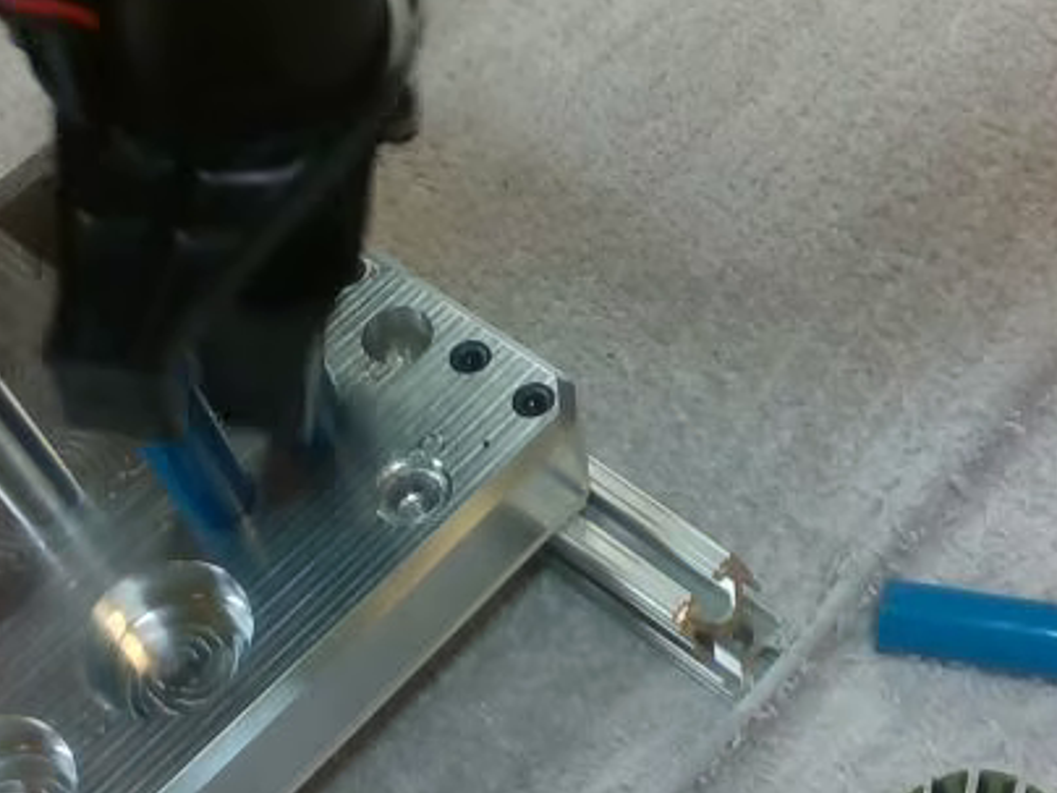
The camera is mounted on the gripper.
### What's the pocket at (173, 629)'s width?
1.6 inches

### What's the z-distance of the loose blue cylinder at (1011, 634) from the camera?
15.3 inches

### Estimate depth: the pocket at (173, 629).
14.5 inches

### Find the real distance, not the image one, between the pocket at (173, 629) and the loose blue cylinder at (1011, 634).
7.9 inches

